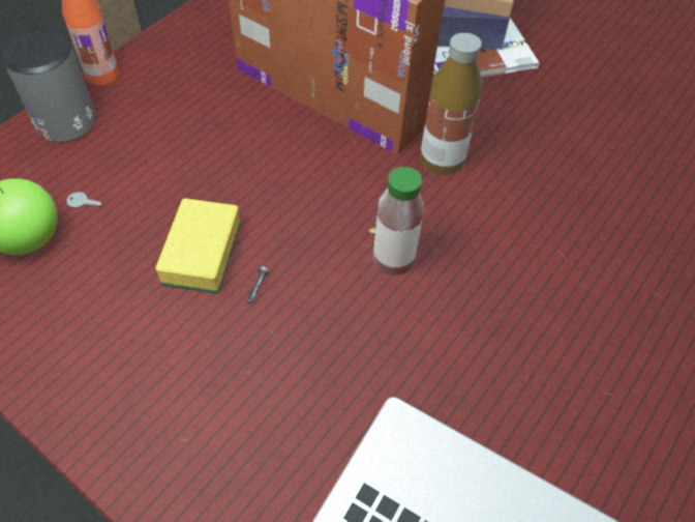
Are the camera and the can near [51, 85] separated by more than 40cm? Yep.
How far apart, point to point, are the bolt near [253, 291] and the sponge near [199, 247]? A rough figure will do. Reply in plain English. Roughly 7cm in a straight line.
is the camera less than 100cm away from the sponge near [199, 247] Yep.
